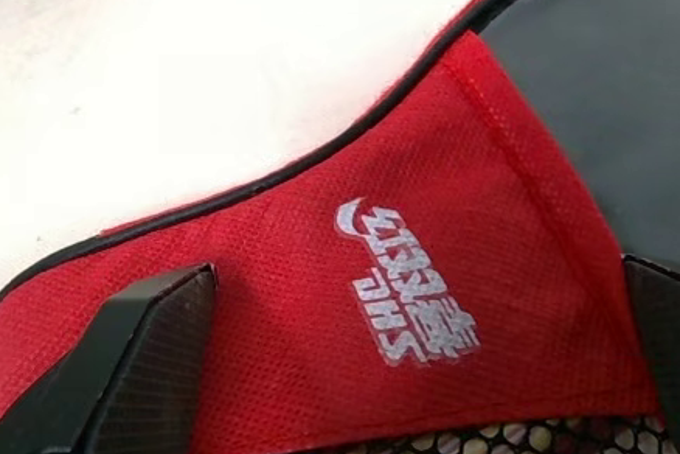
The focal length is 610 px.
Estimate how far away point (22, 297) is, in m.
0.110
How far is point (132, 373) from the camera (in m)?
0.070
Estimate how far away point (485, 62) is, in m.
0.120
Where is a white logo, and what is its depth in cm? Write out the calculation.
Position in the image: (413, 317)
Endpoints: (372, 206), (436, 358)
Span in pixels = sqrt((436 - 372)^2 + (358 - 206)^2) = 165 px
Actual span ≈ 2.9 cm
Distance = focal length * actual span / span in pixels = 610 * 2.9 / 165 = 10.7 cm
